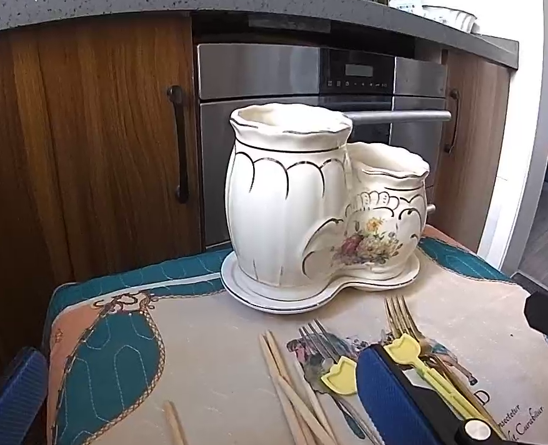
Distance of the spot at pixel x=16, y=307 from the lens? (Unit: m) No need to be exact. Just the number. 0.41
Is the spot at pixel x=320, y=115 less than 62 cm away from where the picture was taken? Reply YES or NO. YES
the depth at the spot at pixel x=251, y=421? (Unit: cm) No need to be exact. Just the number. 21
